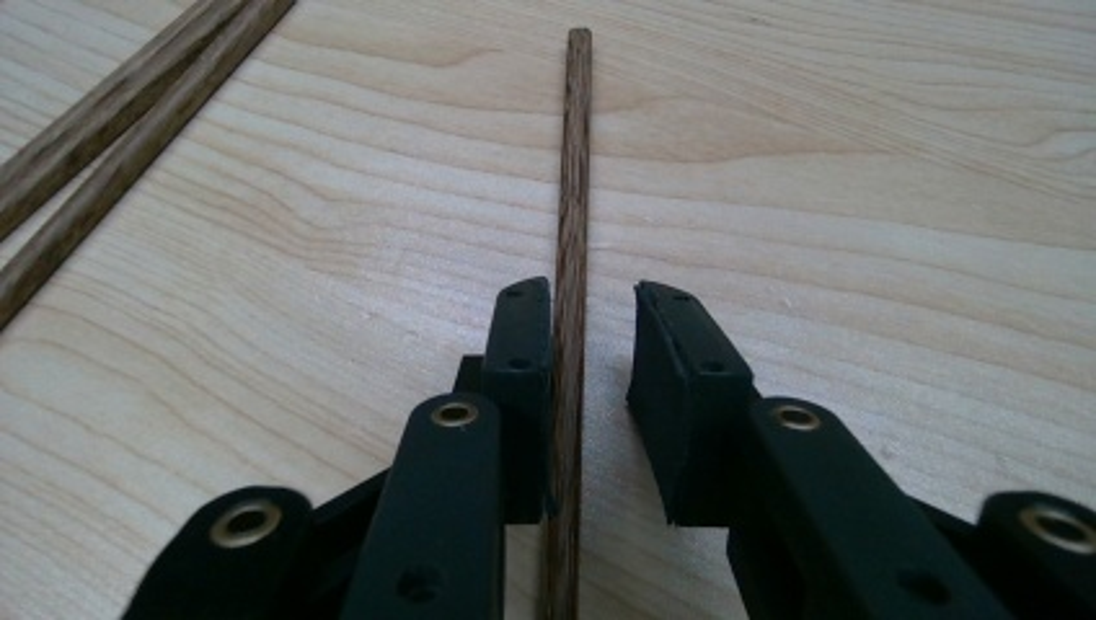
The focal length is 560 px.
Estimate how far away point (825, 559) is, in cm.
5.1
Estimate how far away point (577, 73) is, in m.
0.153
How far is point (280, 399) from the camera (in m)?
0.113
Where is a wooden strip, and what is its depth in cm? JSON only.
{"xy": [40, 257], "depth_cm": 12.8}
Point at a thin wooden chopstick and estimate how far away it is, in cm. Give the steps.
Position in the image: (78, 135)
Edge pixels: (93, 88), (127, 127)
Apparent size = √((127 - 93)² + (127 - 88)²) = 52 px
Physical size ≈ 1.4 cm
Depth = focal length × physical size / apparent size = 560 × 1.4 / 52 = 15.1 cm
